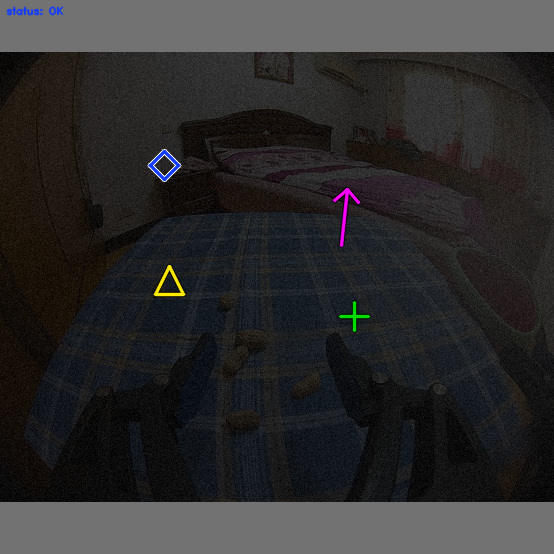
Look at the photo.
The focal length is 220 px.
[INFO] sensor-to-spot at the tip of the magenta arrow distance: 934 millimetres
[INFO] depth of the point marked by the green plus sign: 223 millimetres
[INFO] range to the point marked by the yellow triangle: 276 millimetres
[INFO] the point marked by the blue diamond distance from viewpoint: 1546 millimetres
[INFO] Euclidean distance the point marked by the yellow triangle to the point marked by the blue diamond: 1825 millimetres
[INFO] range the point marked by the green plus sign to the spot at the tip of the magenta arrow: 883 millimetres
